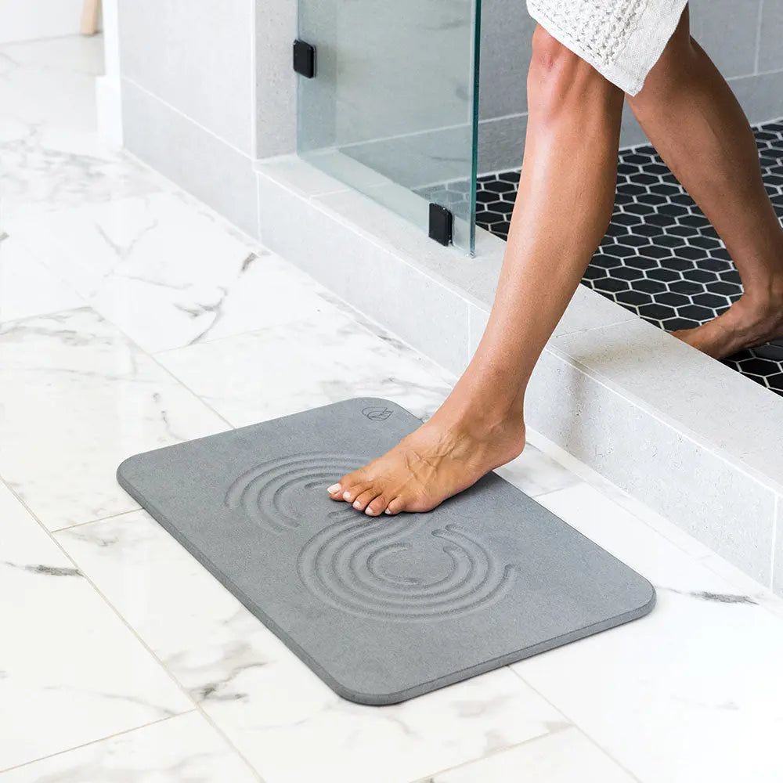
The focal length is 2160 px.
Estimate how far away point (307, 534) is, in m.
2.541
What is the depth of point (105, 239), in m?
3.402
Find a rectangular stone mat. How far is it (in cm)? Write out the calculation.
Location: (383, 561)
Opposite edges: (120, 471), (645, 612)
Span in the image = √((645 − 120)² + (612 − 471)²) = 544 px
Real span ≈ 63.0 cm
Distance from the camera = focal length × real span / span in the image = 2160 × 63.0 / 544 = 250.1 cm
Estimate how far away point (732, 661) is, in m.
2.354
